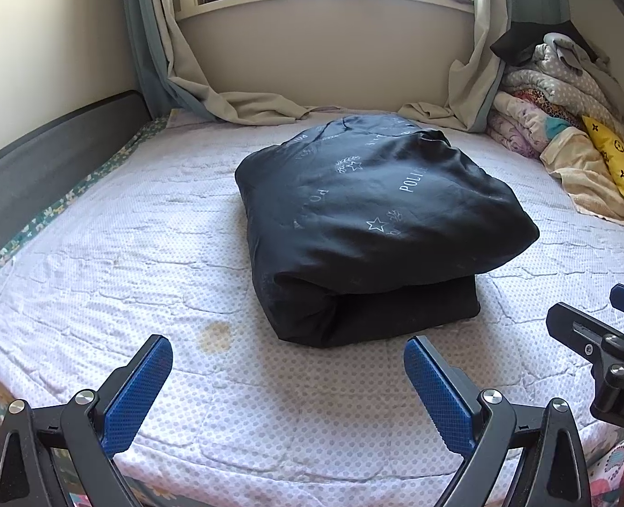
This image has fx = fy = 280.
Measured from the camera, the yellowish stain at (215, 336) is 24 cm away.
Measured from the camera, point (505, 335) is 24 cm away.
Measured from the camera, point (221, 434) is 17 cm away.
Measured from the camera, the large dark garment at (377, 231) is 19 cm away.
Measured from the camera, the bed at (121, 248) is 35 cm away.
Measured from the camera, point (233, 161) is 60 cm away.
